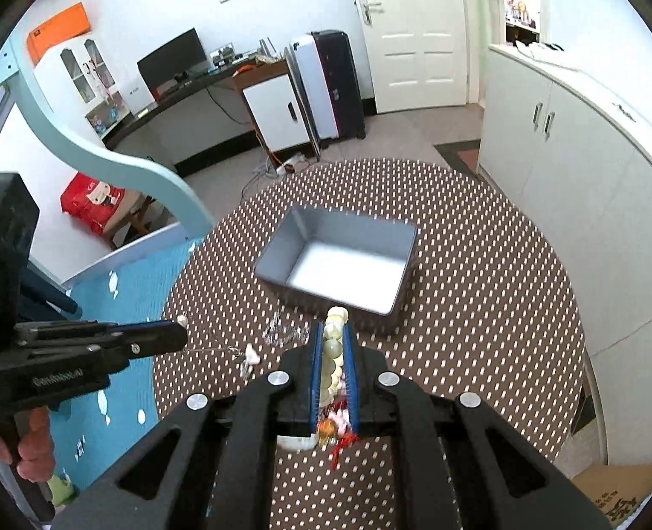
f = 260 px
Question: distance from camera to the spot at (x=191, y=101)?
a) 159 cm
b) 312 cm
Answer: a

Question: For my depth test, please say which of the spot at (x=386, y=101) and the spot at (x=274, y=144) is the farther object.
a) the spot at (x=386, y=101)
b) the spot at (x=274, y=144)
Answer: a

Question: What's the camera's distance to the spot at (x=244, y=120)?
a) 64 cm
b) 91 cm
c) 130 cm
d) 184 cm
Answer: d

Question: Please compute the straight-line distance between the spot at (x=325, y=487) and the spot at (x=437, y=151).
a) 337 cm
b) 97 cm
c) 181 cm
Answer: c

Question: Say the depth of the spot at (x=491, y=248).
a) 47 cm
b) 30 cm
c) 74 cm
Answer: b

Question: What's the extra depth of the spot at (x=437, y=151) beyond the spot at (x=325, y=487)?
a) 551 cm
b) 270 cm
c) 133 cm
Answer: c

